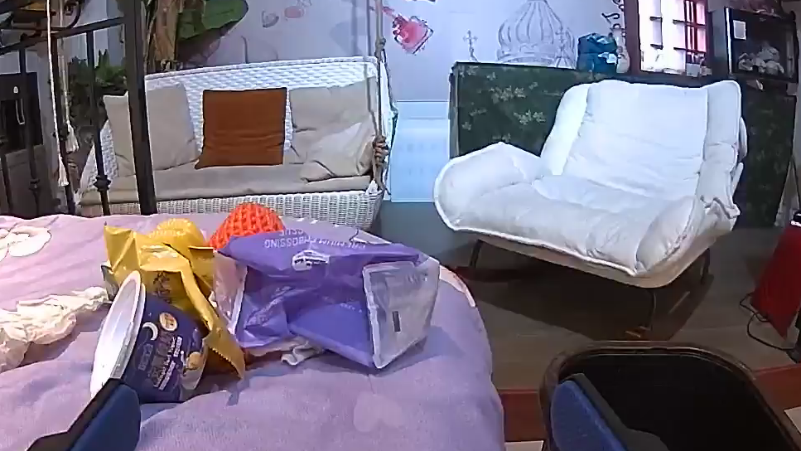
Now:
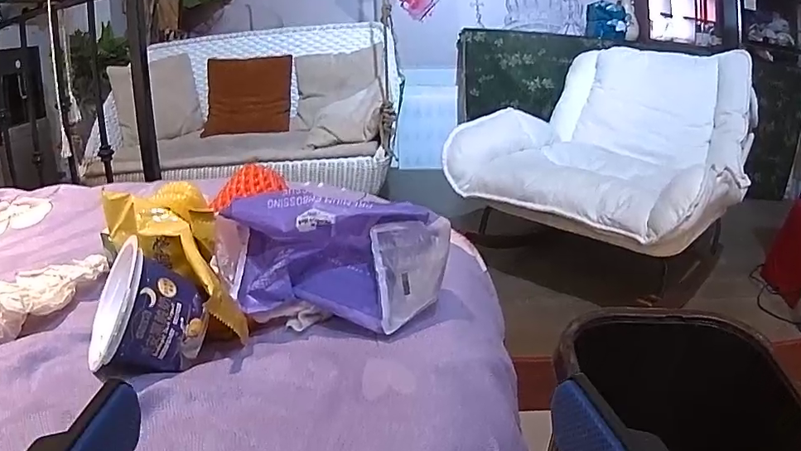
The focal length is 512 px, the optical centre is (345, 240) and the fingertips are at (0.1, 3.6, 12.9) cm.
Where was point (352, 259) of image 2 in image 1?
[345, 297]
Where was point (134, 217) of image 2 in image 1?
[136, 253]
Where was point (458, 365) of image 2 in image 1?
[446, 399]
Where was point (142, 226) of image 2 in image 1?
[143, 262]
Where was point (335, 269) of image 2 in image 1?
[329, 307]
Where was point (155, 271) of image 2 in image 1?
[156, 306]
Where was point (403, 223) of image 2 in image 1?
[394, 263]
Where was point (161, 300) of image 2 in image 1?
[162, 334]
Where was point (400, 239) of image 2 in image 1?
[391, 278]
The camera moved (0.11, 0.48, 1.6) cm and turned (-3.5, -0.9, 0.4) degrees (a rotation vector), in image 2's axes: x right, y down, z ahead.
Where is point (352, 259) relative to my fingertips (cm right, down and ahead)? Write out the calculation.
Same point in image 1: (345, 297)
Lens distortion: small
With the camera's turn undone = (345, 297) rotated by (3.5, 0.9, -0.4) degrees = (353, 265)
Parallax in y = 265 − 259 = 6 px, too small to triangulate
Depth ≈ 32.5 cm
Right of the camera = (x − centre x) × depth ÷ focal length = (352 − 345) × 32.5 ÷ 512 = 0.4 cm
Down from the camera = (y − centre y) × depth ÷ focal length = (259 − 240) × 32.5 ÷ 512 = 1.2 cm
Offset = (right, down, depth) − fingertips = (0.4, 1.2, 32.5) − (0.1, 3.6, 12.9) = (0.3, -2.4, 19.6) cm
Would closing now pinch that exact spot? no
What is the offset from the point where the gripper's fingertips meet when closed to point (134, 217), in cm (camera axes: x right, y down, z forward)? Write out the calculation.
Same point in image 1: (136, 253)
Lens distortion: small
With the camera's turn undone = (136, 253) rotated by (3.5, 0.9, -0.4) degrees = (145, 223)
Parallax in x = 145 − 134 = 11 px
Pixels from centre = 145 − 345 = -200 px
Depth = (focal length × move right − pixels from centre × move ahead) ÷ parallax = (512 × 0.11 − (-200) × 1.6) ÷ 11 = (56.32 − (-320)) ÷ 11 = 376.32 ÷ 11 = 34.2 cm
Right of the camera ≈ -15.0 cm
Down from the camera ≈ -1.6 cm
Offset = (right, down, depth) − fingertips = (-15.0, -1.6, 34.2) − (0.1, 3.6, 12.9) = (-15.1, -5.2, 21.3) cm
Would closing now pinch that exact spot? no
